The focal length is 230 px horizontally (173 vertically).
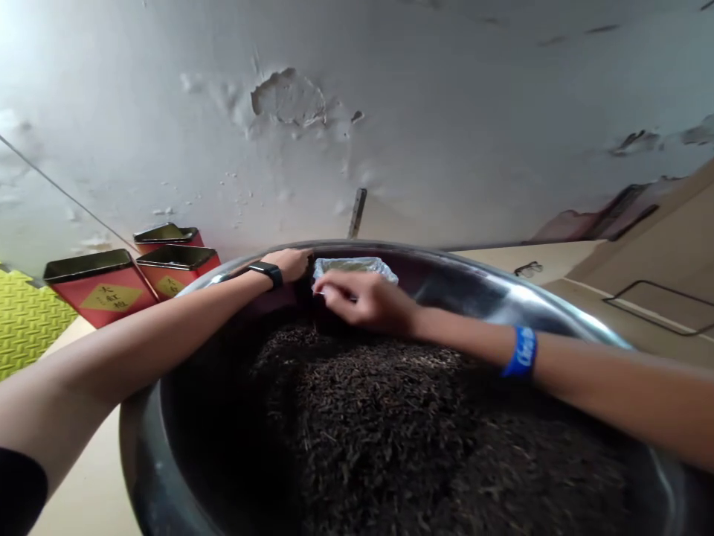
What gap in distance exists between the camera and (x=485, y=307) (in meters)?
0.486

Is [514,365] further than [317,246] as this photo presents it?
No

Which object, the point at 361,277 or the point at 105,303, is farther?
the point at 105,303

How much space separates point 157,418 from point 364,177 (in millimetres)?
727

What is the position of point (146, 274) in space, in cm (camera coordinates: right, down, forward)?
(-42.8, 1.9, 40.2)

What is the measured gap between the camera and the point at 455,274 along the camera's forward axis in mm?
505

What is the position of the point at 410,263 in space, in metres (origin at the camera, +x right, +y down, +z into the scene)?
(0.115, -0.015, 0.561)

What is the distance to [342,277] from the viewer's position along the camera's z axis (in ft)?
0.817

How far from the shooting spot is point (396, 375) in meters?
0.312

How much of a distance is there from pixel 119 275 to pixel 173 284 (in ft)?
0.310

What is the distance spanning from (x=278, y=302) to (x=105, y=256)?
0.401 metres

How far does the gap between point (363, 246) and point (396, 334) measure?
1.098ft

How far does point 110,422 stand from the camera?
0.151 meters

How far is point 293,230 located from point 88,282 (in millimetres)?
492

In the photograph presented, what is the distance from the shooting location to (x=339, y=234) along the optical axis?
0.752m

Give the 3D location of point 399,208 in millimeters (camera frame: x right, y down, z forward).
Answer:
(129, -255, 791)

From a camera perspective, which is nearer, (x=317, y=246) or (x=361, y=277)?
(x=361, y=277)

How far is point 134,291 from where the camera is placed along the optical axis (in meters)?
0.397

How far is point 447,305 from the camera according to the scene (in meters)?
0.544

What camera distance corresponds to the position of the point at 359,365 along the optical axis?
0.326 meters

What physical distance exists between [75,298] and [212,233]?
359mm
